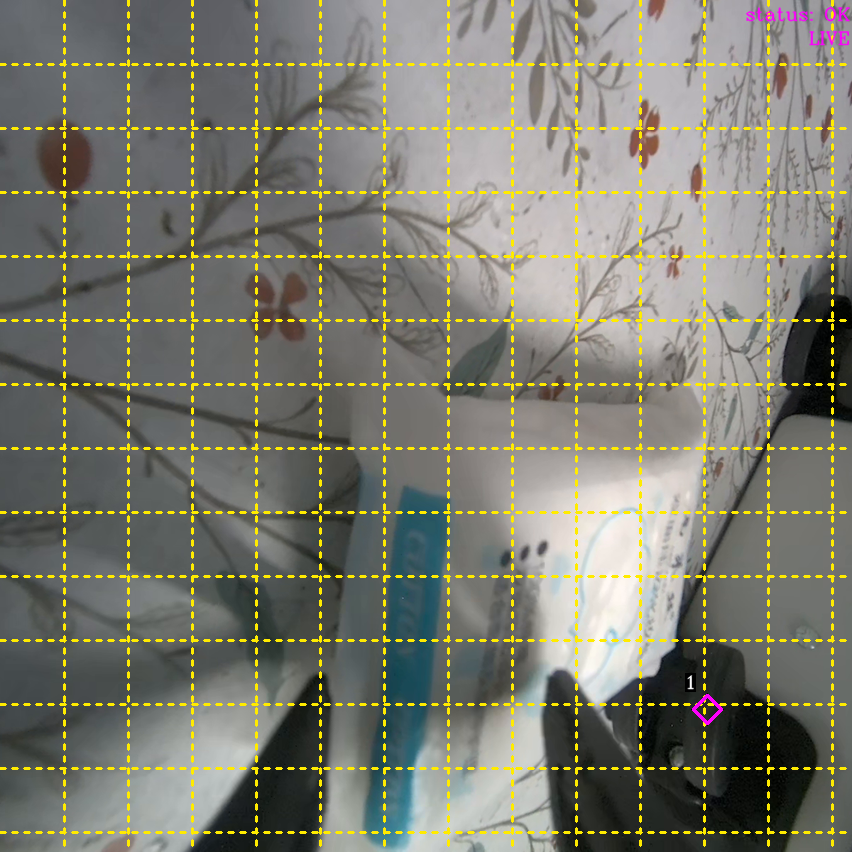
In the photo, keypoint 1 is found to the right of the gripper.
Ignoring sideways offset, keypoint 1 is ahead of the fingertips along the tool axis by 2.4 inches.
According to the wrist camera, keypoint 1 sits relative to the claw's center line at 3.7 inches down.
